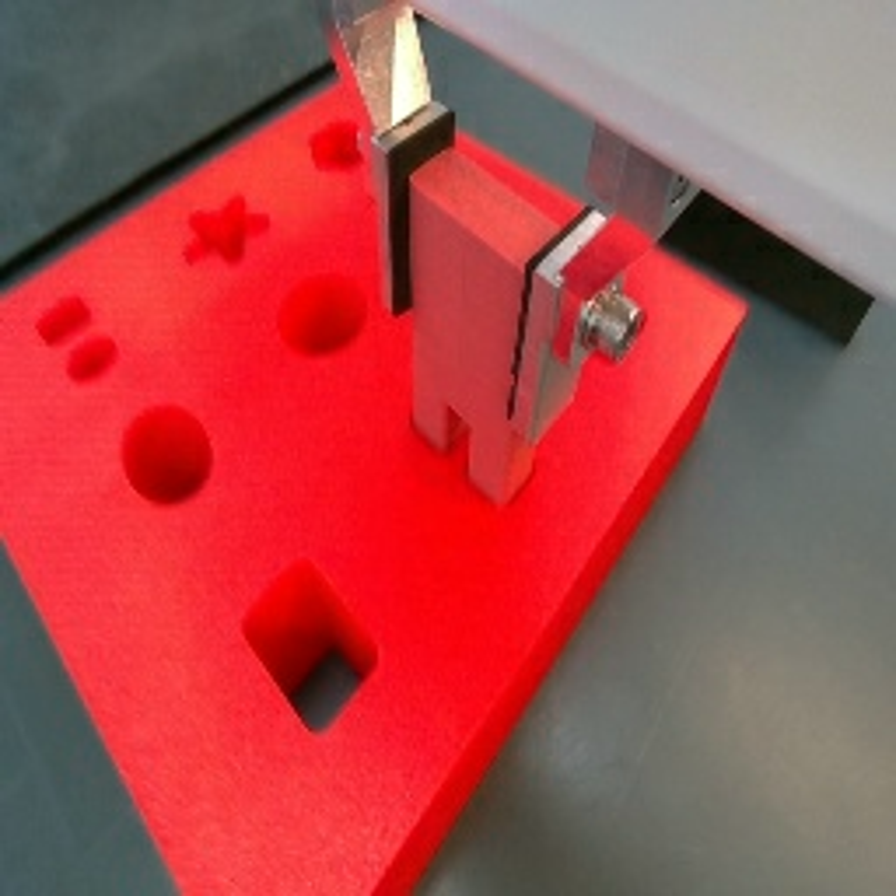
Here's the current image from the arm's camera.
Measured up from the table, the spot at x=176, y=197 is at 4.8 centimeters.
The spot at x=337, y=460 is 4.9 centimeters above the table.
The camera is 19.2 centimeters above the table.
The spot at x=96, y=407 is 4.9 centimeters above the table.
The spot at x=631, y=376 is 4.9 centimeters above the table.
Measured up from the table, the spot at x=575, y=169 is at 0.0 centimeters.
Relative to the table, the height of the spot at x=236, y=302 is 4.9 centimeters.
